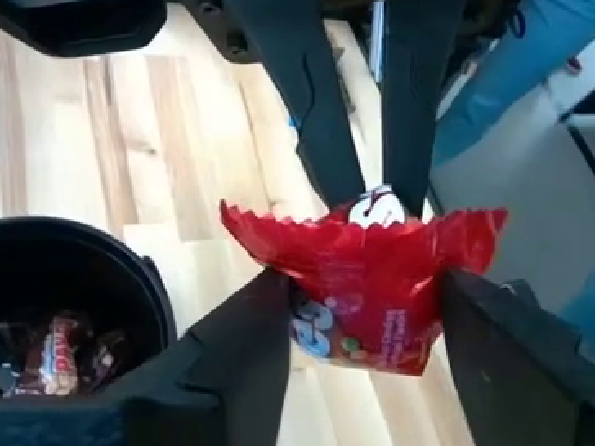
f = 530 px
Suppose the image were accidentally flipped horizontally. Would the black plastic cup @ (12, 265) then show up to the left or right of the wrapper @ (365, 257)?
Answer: Right.
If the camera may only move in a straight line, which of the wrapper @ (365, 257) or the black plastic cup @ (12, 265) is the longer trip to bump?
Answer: The black plastic cup.
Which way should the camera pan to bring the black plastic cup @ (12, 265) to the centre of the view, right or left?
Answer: Left.
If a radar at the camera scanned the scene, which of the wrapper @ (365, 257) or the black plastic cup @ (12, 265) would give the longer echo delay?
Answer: The black plastic cup.
